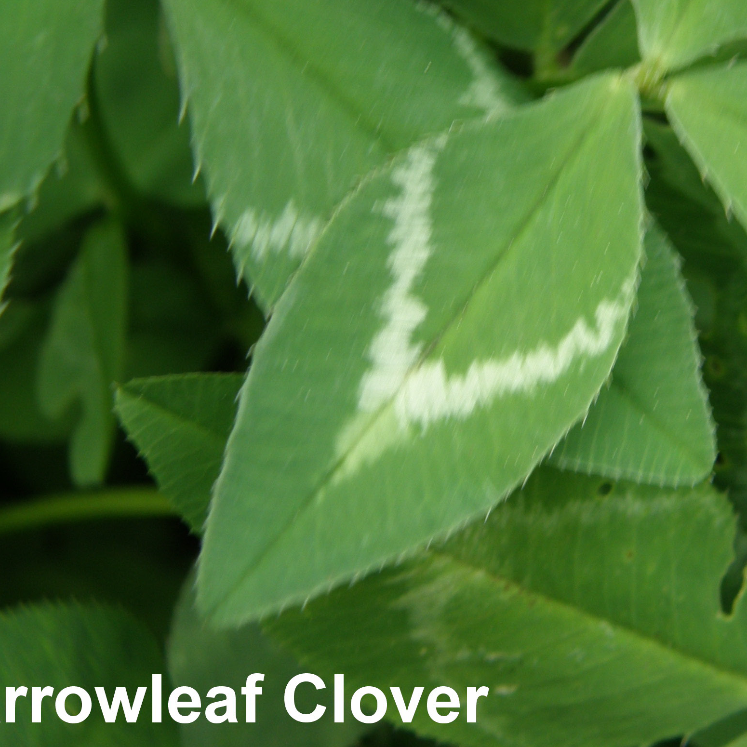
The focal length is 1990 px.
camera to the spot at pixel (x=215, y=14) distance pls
about 13.6 cm
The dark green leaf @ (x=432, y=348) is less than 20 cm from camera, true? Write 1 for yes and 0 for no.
1
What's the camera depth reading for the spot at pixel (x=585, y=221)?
about 12.8 cm
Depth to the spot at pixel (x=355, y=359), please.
about 12.3 cm
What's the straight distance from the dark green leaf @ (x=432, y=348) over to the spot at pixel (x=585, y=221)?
about 1.3 cm
